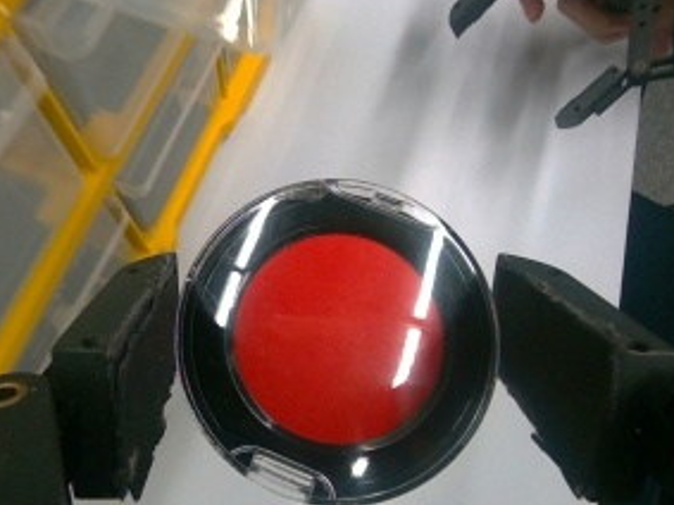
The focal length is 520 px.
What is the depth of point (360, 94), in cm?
38.9
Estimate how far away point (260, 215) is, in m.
0.09
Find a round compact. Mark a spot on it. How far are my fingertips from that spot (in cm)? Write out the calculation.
Where the fingertips would meet: pixel (334, 291), depth ≈ 11.4 cm
Round compact: pixel (337, 325), depth ≈ 8.5 cm
Ahead = object depth - fingertip depth = 8.5 - 11.4 = -2.9 cm
Right of the fingertips ≈ -0.2 cm
Down from the fingertips ≈ 0.4 cm
Total distance = √(ahead² + right² + down²) = √((-2.9)² + (-0.2)² + 0.4²) = 2.9 cm
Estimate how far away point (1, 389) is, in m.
0.07
